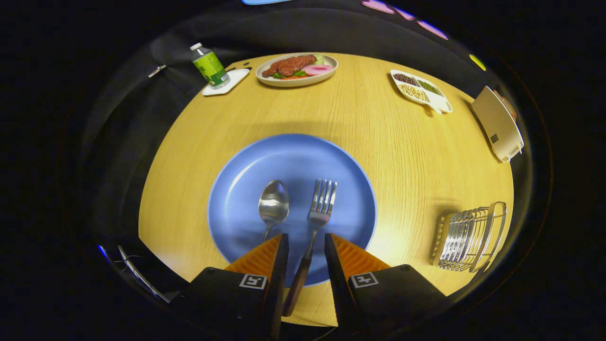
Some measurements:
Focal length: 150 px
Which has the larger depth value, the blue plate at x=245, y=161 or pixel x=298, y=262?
The blue plate at x=245, y=161.

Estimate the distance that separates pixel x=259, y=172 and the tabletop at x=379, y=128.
20.3 cm.

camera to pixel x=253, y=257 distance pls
9.9 cm.

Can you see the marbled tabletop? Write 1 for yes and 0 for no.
0

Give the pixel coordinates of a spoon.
x=273, y=204

